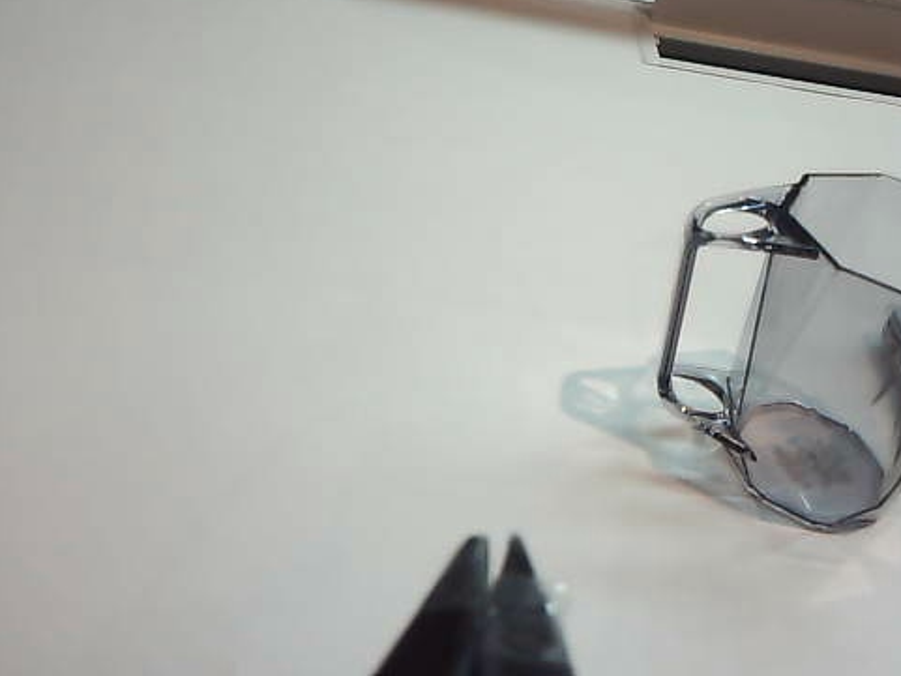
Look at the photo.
Prompt: If the gripper were to line up with the cup @ <862, 338>, would it shift left or right?
Response: With respect to the fingers, the cup @ <862, 338> is located on the right.

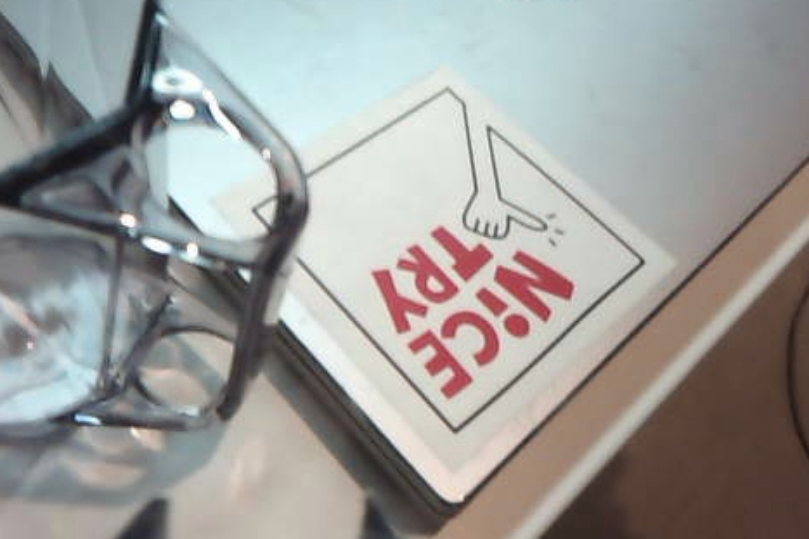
Prompt: If the gripper were to line up with the white sticker @ <458, 271>, would it shift left or right?
Response: With respect to the fingers, the white sticker @ <458, 271> is located on the right.

